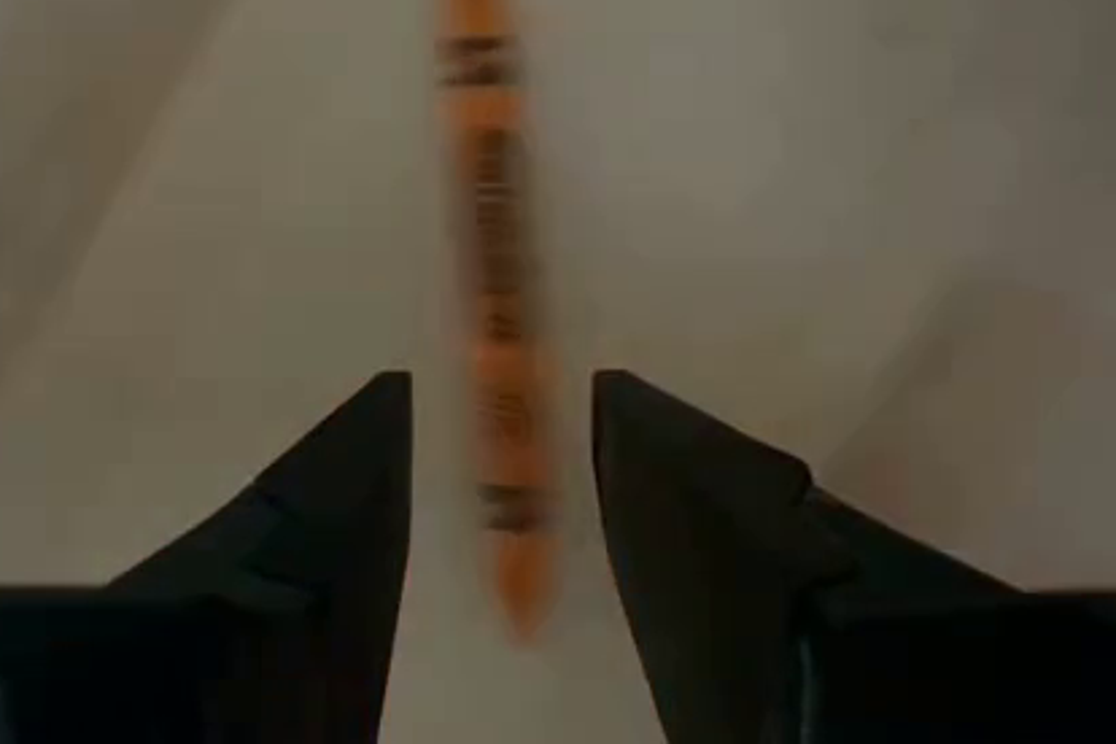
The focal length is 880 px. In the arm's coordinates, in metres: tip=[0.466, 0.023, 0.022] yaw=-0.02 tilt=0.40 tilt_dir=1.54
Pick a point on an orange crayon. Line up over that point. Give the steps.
Orange crayon: pixel (491, 287)
Where the gripper would land: (508, 402)
Offset right in the image ≈ -0.003 m
Offset up in the image ≈ 0.017 m
Image right, in the arm's axes = (cos(yaw), sin(yaw)) = (cos(-0.02), sin(-0.02)) = (1.000, -0.020)
Image up, in the arm's axes = (-sin(yaw), cos(yaw)) = (0.020, 1.000)
Move = offset right × image right + offset up × image up = -0.003 × (1.000, -0.020) + 0.017 × (0.020, 1.000) = (-0.003, 0.017) m
Target = tip + move = (0.466, 0.023) + (-0.003, 0.017) = (0.463, 0.040) m
Distance to move = √((-0.003)² + 0.017²) = 0.017 m
Lined up already (within 0.02 m)? 0.017 < 0.02, so yes
